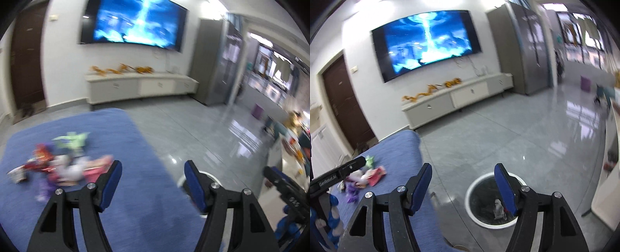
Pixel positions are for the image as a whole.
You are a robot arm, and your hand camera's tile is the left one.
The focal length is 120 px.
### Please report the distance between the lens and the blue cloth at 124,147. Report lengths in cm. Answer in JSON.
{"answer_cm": 32.5}

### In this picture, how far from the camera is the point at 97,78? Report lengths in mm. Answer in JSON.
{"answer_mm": 1079}

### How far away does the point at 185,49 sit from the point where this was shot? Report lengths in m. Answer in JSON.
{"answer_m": 1.728}

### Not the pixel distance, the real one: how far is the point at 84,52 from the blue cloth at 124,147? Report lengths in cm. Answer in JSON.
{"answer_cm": 138.9}

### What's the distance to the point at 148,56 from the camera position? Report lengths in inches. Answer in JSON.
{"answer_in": 58.7}

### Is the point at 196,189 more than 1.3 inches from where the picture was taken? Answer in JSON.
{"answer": true}

